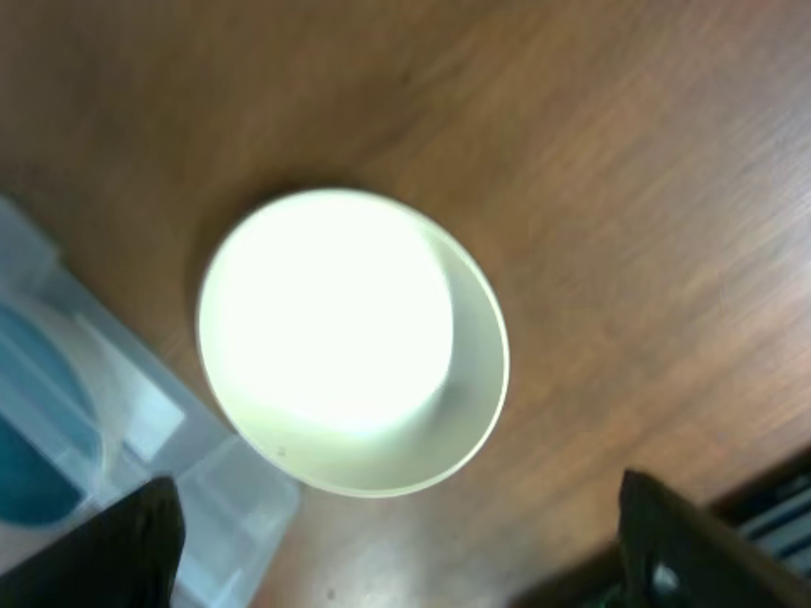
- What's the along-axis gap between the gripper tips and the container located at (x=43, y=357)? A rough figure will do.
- Along the gripper's pointing direction, the container located at (x=43, y=357) lies ahead of the fingertips by 0.26 metres.
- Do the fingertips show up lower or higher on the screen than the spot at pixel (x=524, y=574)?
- The fingertips are higher in the camera image.
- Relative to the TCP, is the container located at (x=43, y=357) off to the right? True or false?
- False.
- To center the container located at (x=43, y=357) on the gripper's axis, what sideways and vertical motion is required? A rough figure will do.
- In gripper coordinates, pointing the fingers straight at the container located at (x=43, y=357) calls for a shift of 0.24 metres to the left and 0.12 metres down.
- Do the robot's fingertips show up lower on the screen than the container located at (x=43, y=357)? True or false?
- True.
